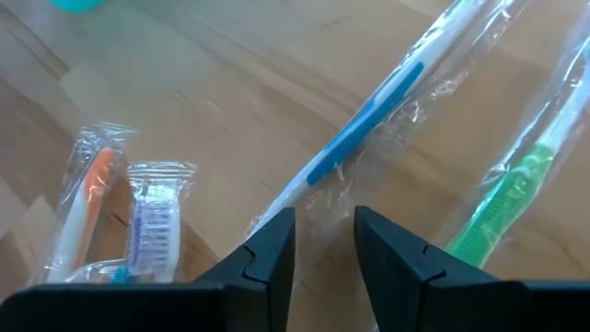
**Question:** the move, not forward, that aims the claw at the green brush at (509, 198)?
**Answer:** 60 millimeters right and 9 millimeters up

